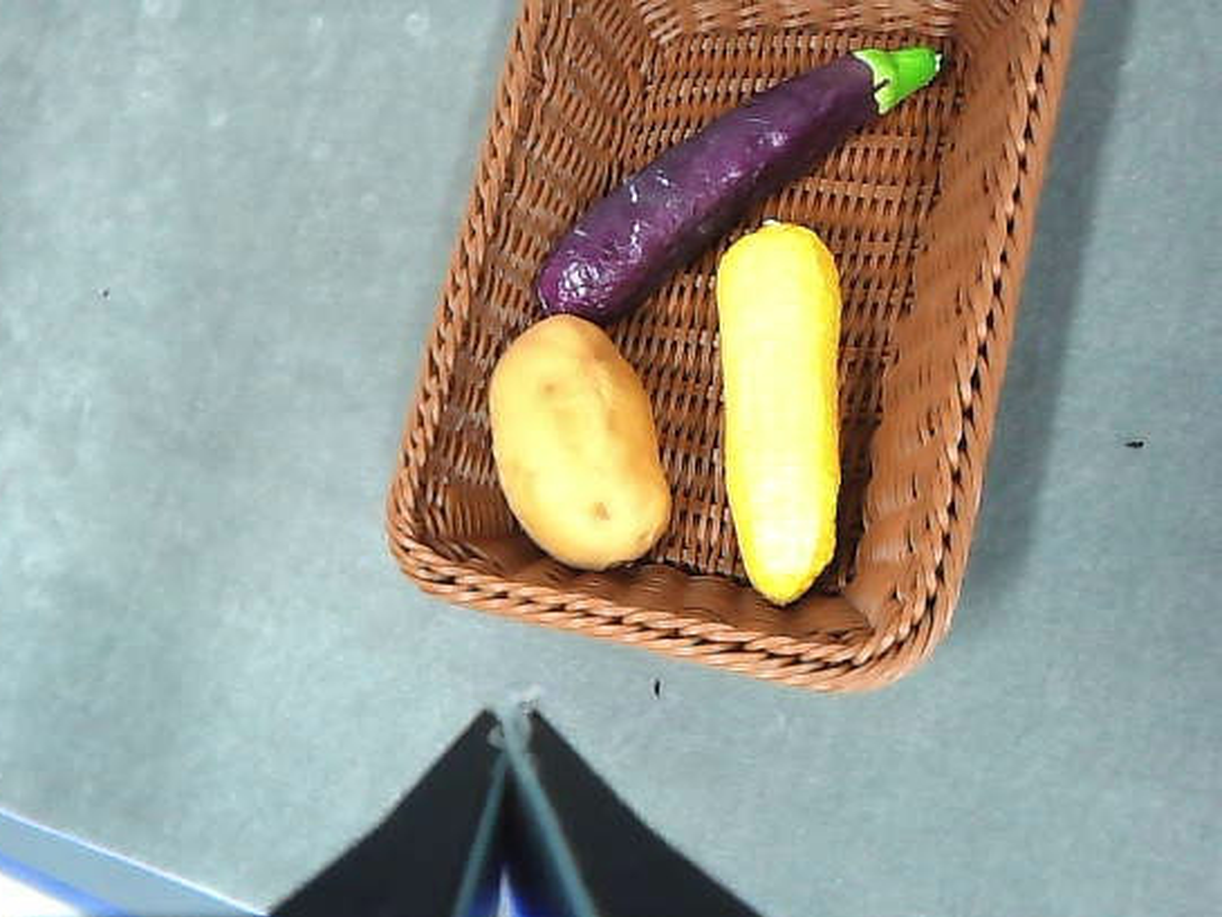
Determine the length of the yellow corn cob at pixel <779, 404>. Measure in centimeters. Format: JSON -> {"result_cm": 13}
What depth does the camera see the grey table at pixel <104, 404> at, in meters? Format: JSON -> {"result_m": 0.49}
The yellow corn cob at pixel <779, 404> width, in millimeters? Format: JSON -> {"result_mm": 38}
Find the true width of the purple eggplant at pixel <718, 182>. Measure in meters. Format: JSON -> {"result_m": 0.03}
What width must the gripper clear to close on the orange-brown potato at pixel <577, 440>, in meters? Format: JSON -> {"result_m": 0.06}
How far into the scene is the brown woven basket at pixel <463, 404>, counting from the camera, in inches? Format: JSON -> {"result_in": 15}
